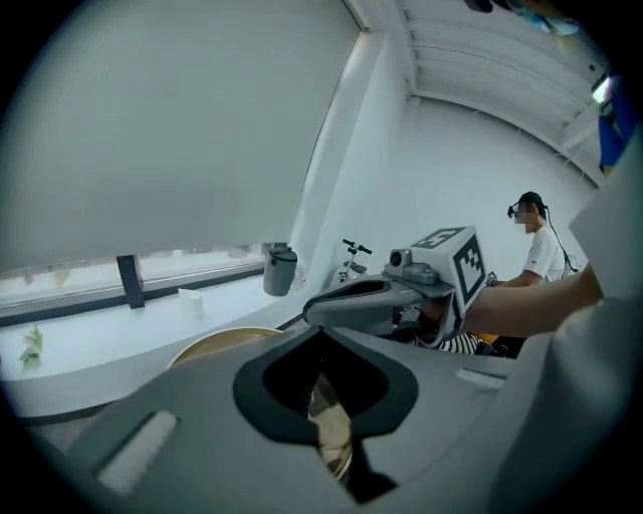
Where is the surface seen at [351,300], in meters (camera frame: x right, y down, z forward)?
(0.027, 0.042, 0.128)

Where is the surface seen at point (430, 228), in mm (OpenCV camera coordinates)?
(1181, -262, 1421)

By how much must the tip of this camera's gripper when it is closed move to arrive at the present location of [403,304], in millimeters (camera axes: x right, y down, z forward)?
(60, -10, 3)

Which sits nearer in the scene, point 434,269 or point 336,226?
point 434,269

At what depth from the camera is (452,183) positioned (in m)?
1.23

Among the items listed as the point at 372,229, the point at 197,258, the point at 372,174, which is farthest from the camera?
the point at 372,229

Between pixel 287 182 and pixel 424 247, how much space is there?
0.86m

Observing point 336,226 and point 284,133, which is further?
point 336,226

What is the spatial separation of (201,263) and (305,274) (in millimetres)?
695

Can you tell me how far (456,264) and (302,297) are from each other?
3.649 feet

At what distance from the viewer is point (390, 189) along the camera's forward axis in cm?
157.2

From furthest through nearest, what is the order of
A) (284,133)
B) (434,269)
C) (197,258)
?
(197,258) → (284,133) → (434,269)

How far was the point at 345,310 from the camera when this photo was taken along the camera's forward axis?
0.12 meters

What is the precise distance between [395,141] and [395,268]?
1.89 meters

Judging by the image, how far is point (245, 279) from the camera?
37.63 inches

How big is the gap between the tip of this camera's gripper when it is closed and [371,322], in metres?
0.04

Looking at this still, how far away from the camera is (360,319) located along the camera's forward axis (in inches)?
4.79

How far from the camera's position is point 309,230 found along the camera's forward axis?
38.83 inches

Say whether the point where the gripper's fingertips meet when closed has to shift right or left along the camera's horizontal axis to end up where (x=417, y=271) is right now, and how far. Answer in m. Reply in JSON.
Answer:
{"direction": "right", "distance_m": 0.085}

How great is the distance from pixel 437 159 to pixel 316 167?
1429 mm

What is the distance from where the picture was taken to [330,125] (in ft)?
2.68

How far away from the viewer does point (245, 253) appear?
1.14m

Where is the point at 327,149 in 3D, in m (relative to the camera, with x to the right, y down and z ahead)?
(0.040, -0.655, 0.852)

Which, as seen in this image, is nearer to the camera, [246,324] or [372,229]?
[246,324]

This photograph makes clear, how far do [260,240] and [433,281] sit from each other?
87.3 cm

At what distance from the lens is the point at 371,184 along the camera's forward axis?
50.03 inches

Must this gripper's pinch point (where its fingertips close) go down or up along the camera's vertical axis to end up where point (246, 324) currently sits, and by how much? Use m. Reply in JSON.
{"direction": "down", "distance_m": 0.329}
